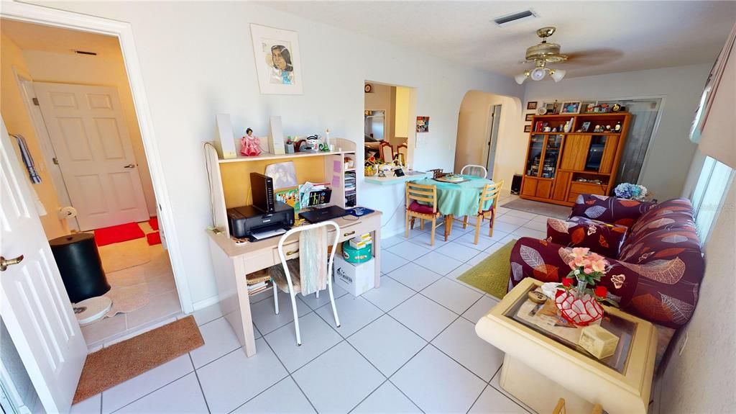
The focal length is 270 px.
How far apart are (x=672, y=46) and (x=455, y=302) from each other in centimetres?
355

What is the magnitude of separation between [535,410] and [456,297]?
3.32ft

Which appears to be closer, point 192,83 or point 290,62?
point 192,83

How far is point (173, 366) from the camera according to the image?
172cm

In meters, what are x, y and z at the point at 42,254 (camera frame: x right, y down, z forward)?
(-1.79, 0.26, 1.48)

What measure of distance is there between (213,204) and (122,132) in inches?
124

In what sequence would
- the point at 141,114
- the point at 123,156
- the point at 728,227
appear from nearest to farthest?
1. the point at 728,227
2. the point at 141,114
3. the point at 123,156

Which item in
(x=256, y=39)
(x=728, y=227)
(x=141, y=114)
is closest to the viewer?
(x=728, y=227)

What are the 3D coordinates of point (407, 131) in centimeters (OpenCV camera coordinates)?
(54, -104, 370)

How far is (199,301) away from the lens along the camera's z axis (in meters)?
2.25

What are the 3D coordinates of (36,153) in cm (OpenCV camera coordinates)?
(-363, -59, 296)

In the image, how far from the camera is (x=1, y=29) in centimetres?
254

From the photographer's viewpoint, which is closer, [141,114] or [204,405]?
[204,405]

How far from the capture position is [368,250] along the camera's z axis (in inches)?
94.3

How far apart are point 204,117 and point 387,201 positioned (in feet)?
7.17

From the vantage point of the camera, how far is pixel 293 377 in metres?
1.65

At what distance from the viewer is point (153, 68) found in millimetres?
1722

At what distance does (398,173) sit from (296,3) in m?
1.95

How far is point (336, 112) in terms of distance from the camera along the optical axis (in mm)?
2648

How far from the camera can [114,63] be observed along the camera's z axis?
3.68m

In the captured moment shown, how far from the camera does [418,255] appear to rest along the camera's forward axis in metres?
3.18

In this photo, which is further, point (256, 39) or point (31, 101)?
point (31, 101)

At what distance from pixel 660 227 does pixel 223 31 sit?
3.40m
